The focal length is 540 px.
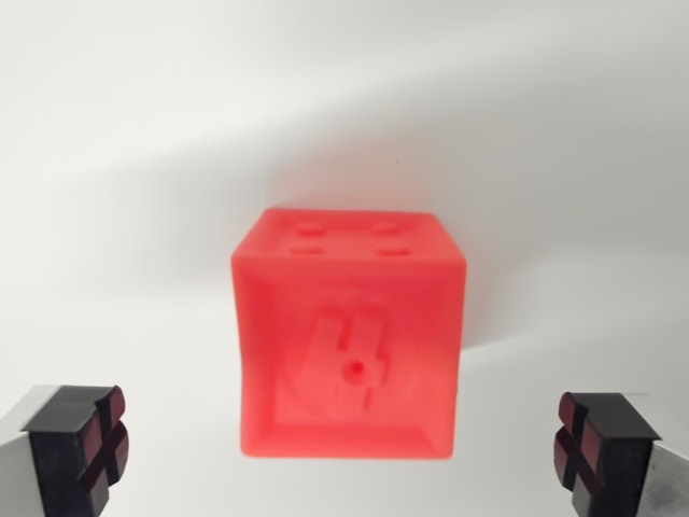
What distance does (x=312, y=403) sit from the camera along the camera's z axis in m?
0.137

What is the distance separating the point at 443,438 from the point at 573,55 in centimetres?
11.4

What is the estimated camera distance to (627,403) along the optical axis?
0.101 meters

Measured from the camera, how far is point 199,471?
0.200 m

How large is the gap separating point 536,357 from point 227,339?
0.105 m

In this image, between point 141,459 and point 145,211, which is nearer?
point 145,211

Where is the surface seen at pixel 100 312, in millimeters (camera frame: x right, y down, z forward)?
(-84, 17, 182)

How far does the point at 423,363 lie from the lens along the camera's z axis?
5.29 inches

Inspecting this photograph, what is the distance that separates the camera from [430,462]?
19.9 centimetres

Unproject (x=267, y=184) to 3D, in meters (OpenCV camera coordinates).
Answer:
(-0.027, -0.023, 0.170)

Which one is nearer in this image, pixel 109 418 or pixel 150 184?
pixel 109 418

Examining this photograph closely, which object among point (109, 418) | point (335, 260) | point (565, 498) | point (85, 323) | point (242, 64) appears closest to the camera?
point (109, 418)

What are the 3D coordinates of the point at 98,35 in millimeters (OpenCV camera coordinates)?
(-73, -64, 157)

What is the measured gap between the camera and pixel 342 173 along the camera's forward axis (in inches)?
6.63

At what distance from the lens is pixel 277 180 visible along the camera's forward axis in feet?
0.555

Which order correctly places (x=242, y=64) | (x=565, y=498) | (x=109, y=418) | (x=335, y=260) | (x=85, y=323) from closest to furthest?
1. (x=109, y=418)
2. (x=335, y=260)
3. (x=242, y=64)
4. (x=85, y=323)
5. (x=565, y=498)

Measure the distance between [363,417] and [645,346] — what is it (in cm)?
10.8

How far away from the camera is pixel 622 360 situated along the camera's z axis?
0.187 meters

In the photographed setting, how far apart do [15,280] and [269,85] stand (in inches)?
4.12

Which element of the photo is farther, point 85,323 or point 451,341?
point 85,323

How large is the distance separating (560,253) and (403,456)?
0.275ft

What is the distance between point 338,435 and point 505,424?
8.2 centimetres

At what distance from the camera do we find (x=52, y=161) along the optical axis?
167 mm
